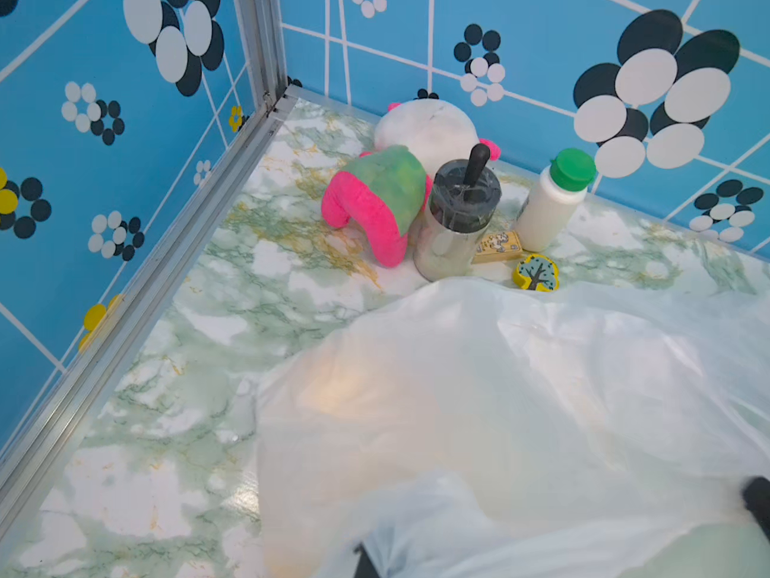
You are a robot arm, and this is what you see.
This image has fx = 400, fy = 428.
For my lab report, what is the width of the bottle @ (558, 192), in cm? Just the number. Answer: 4.7
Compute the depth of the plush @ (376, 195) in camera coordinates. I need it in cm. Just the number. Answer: 39.3
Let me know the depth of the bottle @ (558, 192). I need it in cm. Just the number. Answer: 40.1
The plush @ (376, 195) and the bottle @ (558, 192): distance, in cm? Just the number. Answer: 18.2
